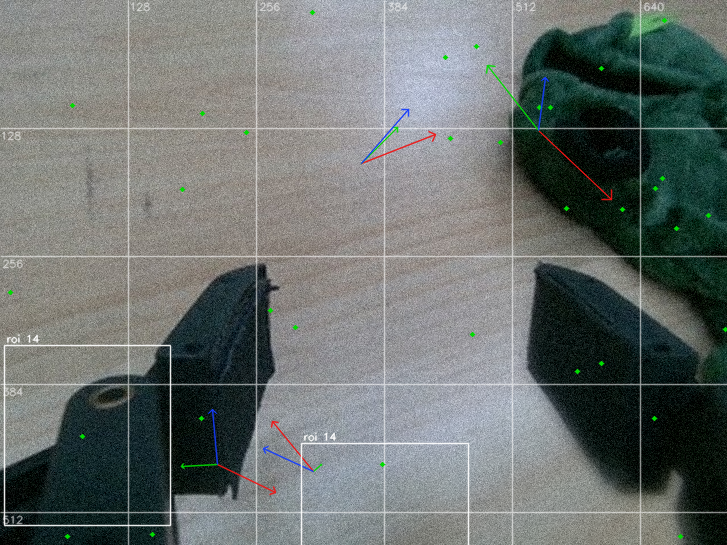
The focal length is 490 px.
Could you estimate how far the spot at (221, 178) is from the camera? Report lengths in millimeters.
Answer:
205 mm
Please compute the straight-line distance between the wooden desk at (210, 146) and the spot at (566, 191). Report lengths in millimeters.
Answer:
155 mm
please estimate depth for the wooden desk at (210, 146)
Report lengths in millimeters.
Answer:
215 mm
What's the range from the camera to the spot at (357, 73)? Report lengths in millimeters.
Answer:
258 mm
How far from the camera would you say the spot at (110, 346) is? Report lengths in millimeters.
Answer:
159 mm
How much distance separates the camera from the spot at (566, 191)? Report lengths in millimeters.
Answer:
210 mm
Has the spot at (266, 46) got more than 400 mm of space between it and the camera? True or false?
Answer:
false
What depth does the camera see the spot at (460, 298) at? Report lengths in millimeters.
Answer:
188 mm
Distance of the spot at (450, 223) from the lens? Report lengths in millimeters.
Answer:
208 mm
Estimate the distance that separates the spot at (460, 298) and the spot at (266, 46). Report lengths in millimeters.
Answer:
174 mm
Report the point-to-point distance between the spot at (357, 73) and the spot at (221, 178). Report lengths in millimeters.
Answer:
101 mm
